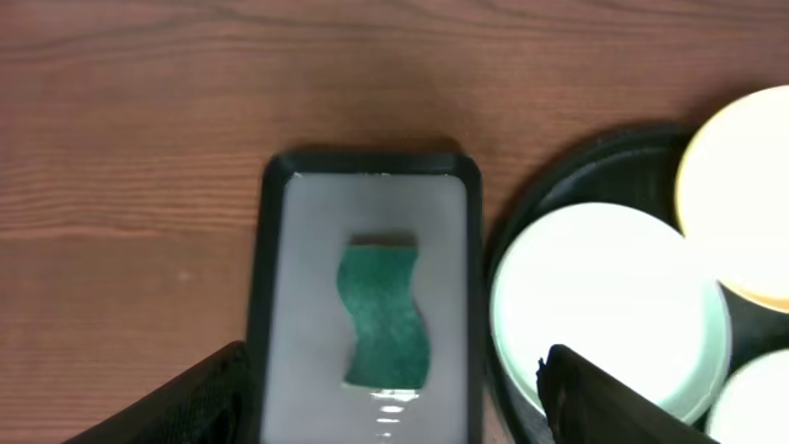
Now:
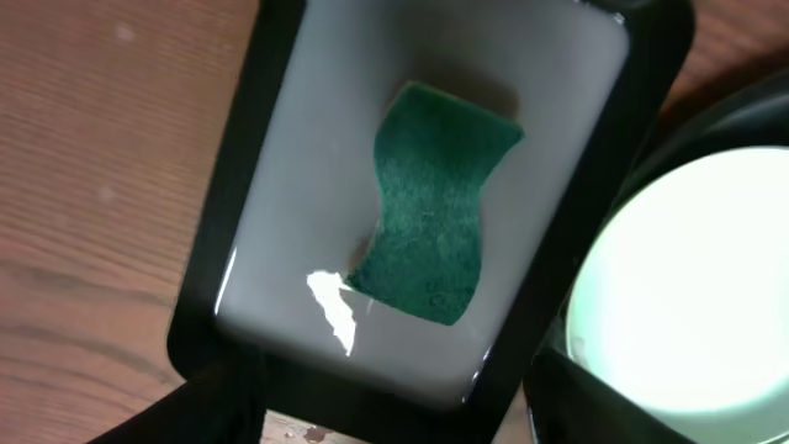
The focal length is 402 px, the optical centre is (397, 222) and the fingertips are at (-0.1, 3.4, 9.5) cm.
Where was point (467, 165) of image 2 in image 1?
[394, 280]
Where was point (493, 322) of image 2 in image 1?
[460, 385]
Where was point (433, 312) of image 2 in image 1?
[405, 382]
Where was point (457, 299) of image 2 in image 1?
[419, 368]
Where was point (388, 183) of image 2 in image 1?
[352, 308]
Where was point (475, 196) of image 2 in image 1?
[406, 298]
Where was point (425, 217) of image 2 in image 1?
[379, 320]
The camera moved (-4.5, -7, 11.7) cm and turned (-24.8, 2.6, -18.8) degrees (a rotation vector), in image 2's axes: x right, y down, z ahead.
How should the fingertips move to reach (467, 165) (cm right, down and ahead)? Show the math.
Same point in image 1: (394, 280)
Lens distortion: small
Corrected for the turn = (394, 280) rotated by (24.8, -2.6, 18.8) degrees = (386, 98)
Disparity in x = 386 − 467 = -81 px
Pixels from centre = 386 − 397 = -11 px
Depth = (focal length × move right − pixels from centre × move ahead) / disparity = (402 × (-4.5) − (-11) × 11.7) / (-81) = (-1809 − (-128.7)) / (-81) = -1680.3 / (-81) = 20.7 cm
Right of the camera = (x − centre x) × depth / focal length = (467 − 397) × 20.7 / 402 = 3.6 cm
Down from the camera = (y − centre y) × depth / focal length = (165 − 222) × 20.7 / 402 = -2.9 cm
From the fingertips = (right, down, depth) − fingertips = (3.6, -2.9, 20.7) − (-0.1, 3.4, 9.5) = (3.7, -6.3, 11.2) cm
Is that point where the fingertips would close? no
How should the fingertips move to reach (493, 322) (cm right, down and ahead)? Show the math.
Same point in image 1: (460, 385)
Lens distortion: small
Corrected for the turn = (460, 385) rotated by (24.8, -2.6, 18.8) degrees = (413, 213)
Disparity in y = 213 − 322 = -109 px
Pixels from centre = 213 − 222 = -9 px
Depth = (focal length × move down − pixels from centre × move ahead) / disparity = (402 × (-7) − (-9) × 11.7) / (-109) = (-2814 − (-105.3)) / (-109) = -2708.7 / (-109) = 24.9 cm
Right of the camera = (x − centre x) × depth / focal length = (493 − 397) × 24.9 / 402 = 5.9 cm
Down from the camera = (y − centre y) × depth / focal length = (322 − 222) × 24.9 / 402 = 6.2 cm
From the fingertips = (right, down, depth) − fingertips = (5.9, 6.2, 24.9) − (-0.1, 3.4, 9.5) = (6.0, 2.8, 15.4) cm
Is that point where the fingertips would close? no
